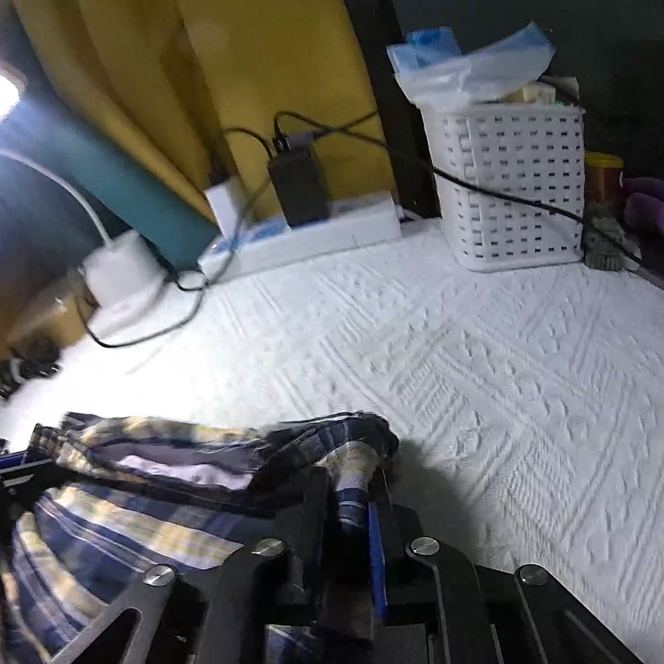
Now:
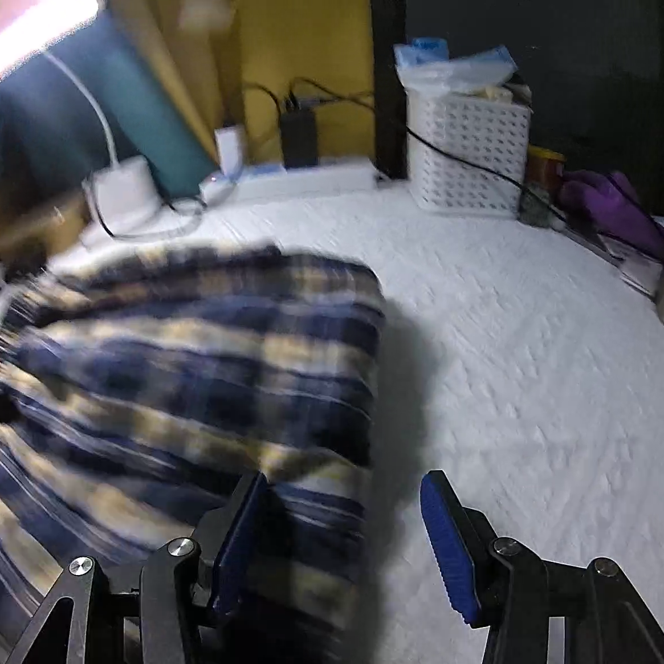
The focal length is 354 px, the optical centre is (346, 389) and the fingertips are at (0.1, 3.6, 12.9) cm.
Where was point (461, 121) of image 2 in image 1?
[495, 139]
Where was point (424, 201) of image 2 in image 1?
[463, 254]
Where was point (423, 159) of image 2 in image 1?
[455, 200]
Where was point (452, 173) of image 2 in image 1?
[495, 214]
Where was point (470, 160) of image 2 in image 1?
[515, 194]
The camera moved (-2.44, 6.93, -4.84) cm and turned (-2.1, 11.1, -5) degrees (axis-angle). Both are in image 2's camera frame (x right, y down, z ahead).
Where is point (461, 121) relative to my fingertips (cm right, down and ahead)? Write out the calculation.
Same point in image 1: (495, 139)
Lens distortion: too large to triangulate
Depth ~ 19.8 cm
Right of the camera ~ 8.6 cm
Down from the camera ~ -20.2 cm
Offset = (right, down, depth) - fingertips = (8.6, -20.2, 19.8) - (0.1, 3.6, 12.9) = (8.5, -23.8, 6.9) cm
Is that point where the fingertips would close? no
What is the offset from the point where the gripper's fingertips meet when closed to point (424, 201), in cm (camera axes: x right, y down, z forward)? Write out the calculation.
Same point in image 1: (463, 254)
Lens distortion: too large to triangulate
Depth ~ 26.5 cm
Right of the camera ~ 6.6 cm
Down from the camera ~ -16.0 cm
Offset = (right, down, depth) - fingertips = (6.6, -16.0, 26.5) - (0.1, 3.6, 12.9) = (6.5, -19.6, 13.6) cm
Is that point where the fingertips would close? no
